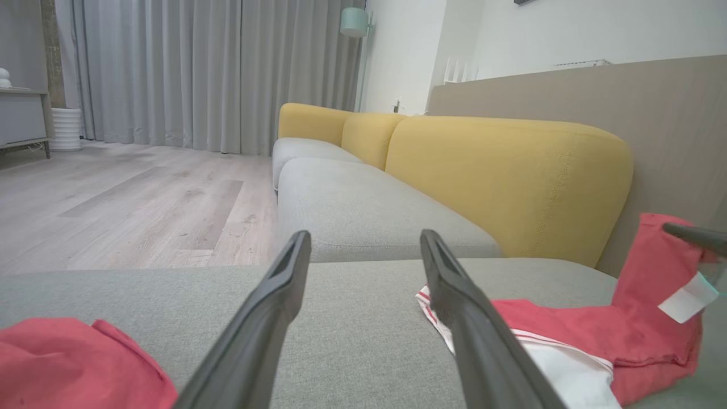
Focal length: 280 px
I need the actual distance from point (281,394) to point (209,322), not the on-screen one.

Roughly 11.0 centimeters.

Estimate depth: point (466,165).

Around 98.5 centimeters.

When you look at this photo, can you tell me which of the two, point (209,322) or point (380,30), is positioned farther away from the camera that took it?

Point (380,30), by depth.

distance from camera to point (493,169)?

85.8 centimeters from the camera.

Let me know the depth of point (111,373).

Maybe 16.8 centimeters.

